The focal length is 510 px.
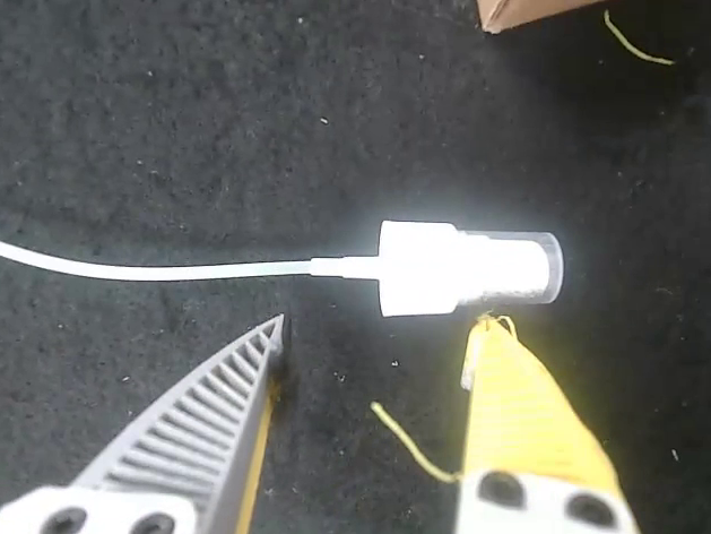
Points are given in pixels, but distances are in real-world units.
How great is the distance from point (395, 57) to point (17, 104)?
4.24 inches

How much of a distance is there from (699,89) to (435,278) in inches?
3.47

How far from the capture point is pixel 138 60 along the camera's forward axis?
0.142m

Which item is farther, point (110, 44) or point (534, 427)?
point (110, 44)

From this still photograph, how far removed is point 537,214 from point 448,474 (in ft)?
0.258

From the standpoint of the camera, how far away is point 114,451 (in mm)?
84

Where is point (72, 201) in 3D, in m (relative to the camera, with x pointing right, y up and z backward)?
(-0.081, 0.019, -0.146)

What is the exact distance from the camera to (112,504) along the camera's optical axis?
7.1 centimetres

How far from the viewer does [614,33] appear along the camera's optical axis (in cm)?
13.7

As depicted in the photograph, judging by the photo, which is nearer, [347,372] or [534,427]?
[534,427]

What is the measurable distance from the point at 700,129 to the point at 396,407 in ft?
0.367

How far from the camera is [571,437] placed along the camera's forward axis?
9.1 centimetres

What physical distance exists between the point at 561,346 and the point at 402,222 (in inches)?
2.22

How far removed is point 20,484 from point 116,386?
45 mm

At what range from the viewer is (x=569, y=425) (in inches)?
3.71

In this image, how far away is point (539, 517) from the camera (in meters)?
0.072

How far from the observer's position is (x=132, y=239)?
0.147m

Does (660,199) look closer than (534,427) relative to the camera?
No

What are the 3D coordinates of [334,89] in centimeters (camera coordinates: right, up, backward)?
(-0.6, 4.9, -14.1)

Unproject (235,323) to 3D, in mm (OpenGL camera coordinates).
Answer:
(-35, -16, -148)

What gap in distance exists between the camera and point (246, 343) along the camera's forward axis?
117mm
